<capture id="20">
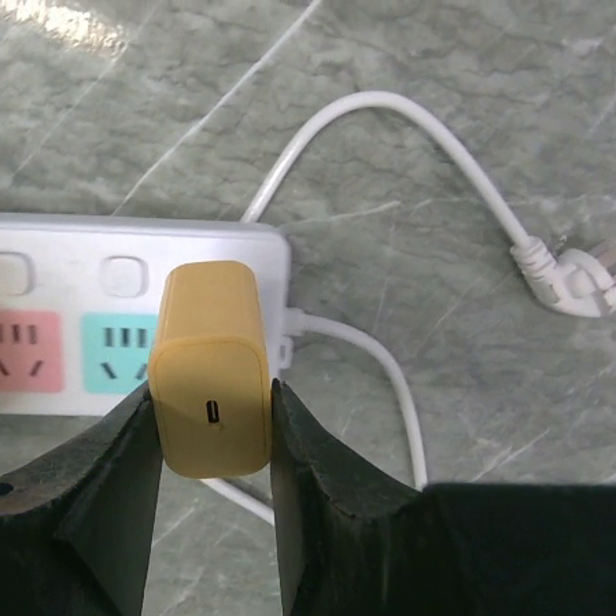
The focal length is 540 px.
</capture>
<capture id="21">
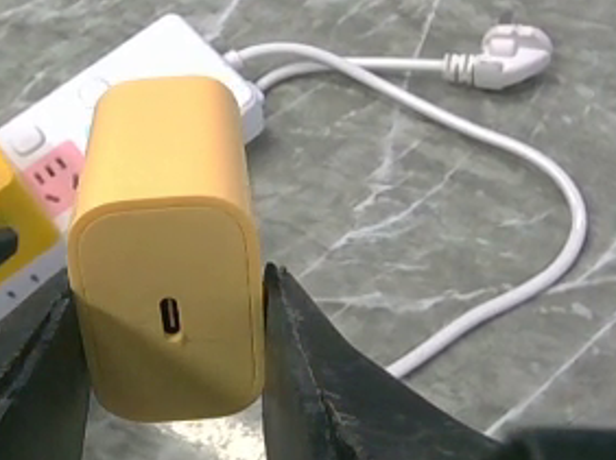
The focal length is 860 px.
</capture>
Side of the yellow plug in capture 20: left.
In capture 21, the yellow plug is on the left.
